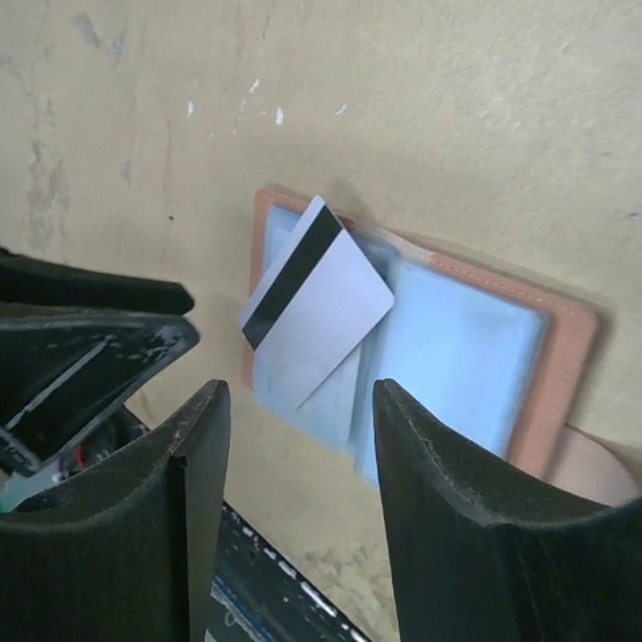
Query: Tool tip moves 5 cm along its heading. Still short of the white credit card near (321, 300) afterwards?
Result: yes
